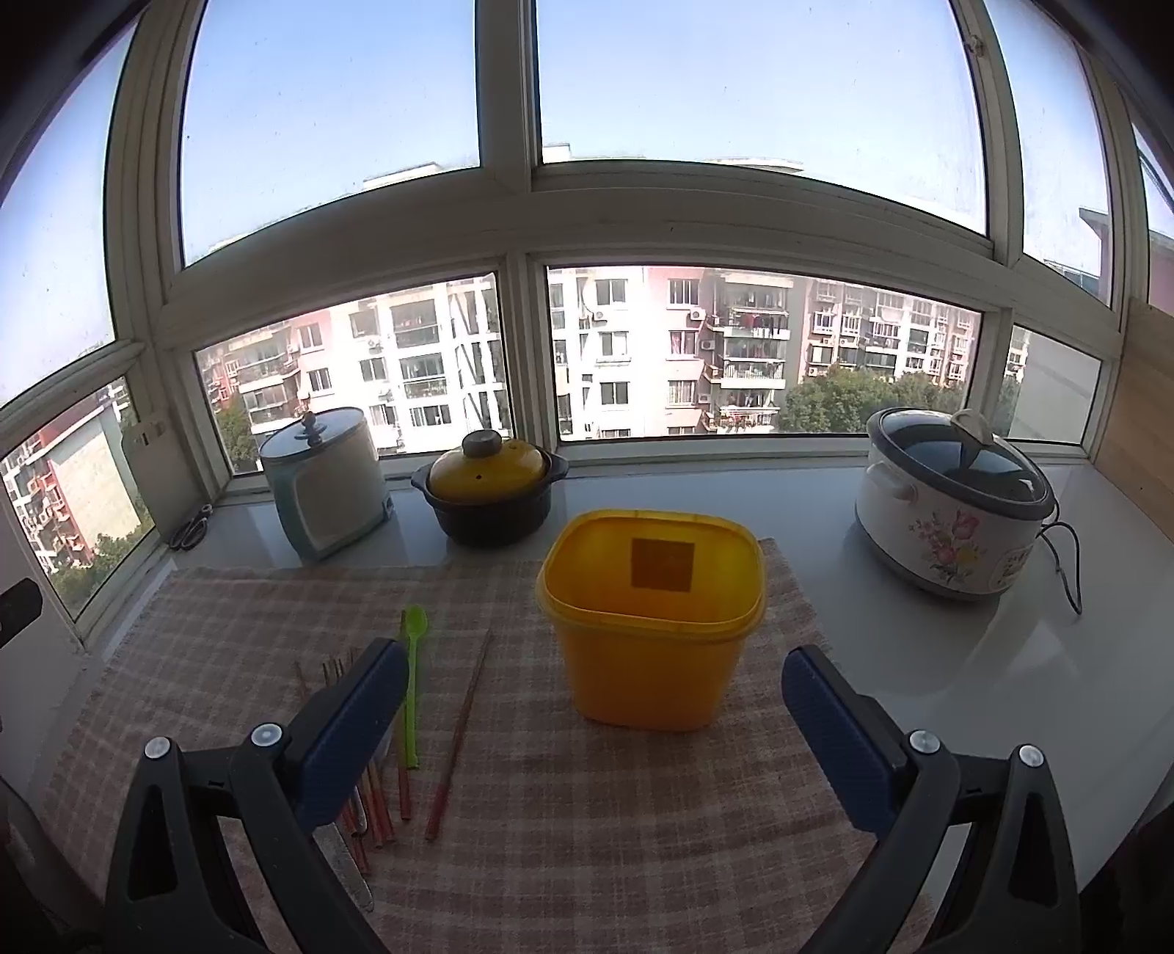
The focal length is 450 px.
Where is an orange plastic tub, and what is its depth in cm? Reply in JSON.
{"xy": [654, 601], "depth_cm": 37.6}
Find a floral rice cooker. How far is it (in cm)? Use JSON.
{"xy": [952, 505], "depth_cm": 34.6}
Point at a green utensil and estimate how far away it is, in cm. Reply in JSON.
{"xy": [413, 617], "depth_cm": 42.2}
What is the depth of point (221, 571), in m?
0.508
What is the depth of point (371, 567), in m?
0.514
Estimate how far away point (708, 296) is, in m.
0.602
